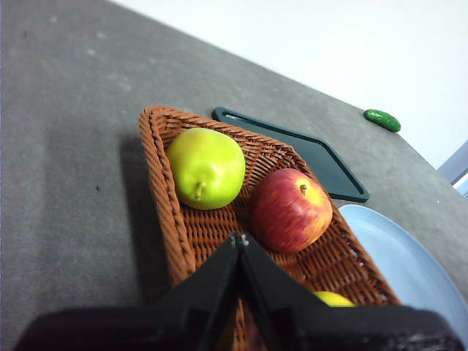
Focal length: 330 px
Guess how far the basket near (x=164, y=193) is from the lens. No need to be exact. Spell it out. Twenty-two centimetres.
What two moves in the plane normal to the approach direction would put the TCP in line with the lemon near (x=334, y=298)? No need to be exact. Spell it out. Seven centimetres to the right; nine centimetres down.
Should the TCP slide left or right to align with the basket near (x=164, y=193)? Left.
